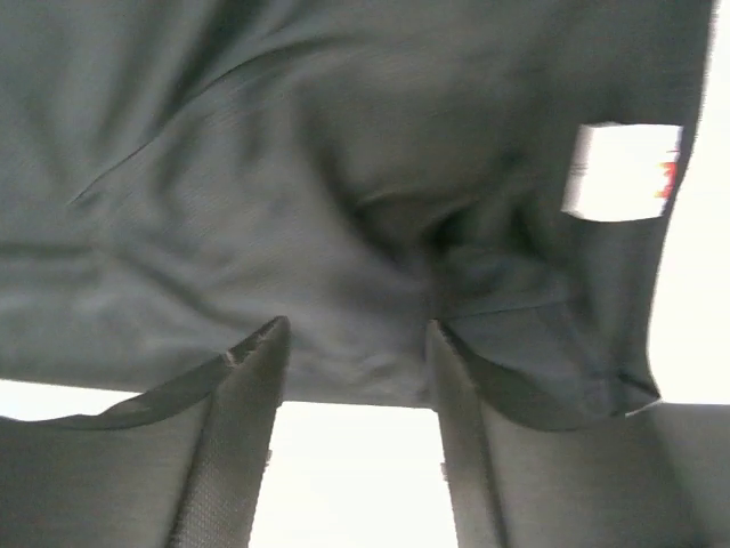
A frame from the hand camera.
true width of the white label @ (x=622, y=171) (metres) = 0.031
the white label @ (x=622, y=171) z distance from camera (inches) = 5.5
